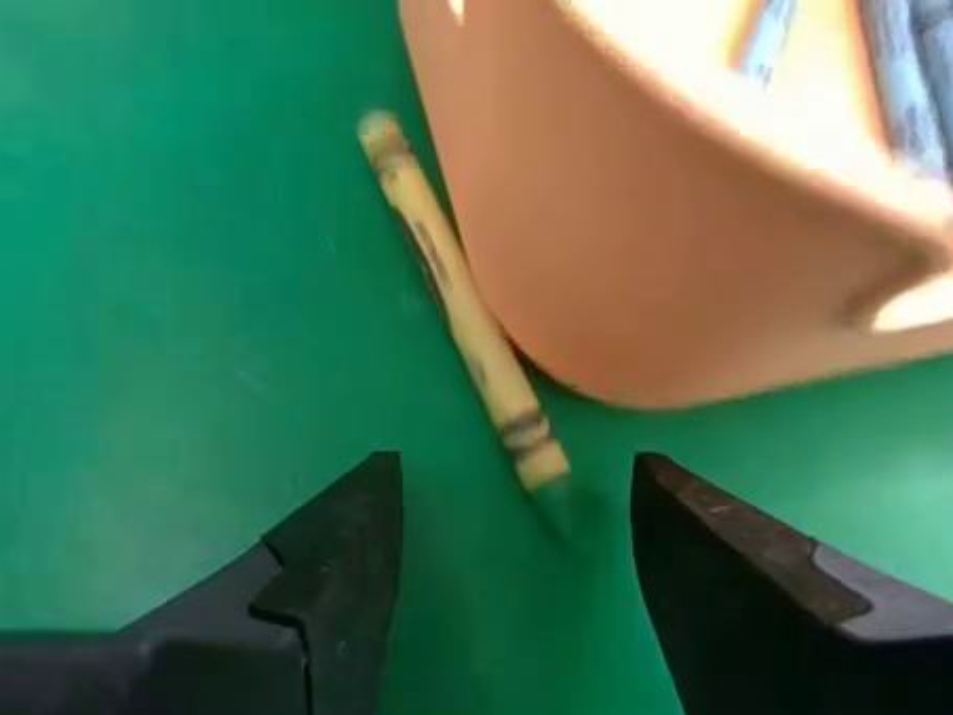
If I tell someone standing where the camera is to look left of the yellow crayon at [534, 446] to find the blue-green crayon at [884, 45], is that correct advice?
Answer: no
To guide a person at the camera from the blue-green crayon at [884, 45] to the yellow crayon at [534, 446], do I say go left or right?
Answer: left
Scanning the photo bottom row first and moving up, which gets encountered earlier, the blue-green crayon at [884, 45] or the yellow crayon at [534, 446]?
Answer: the yellow crayon
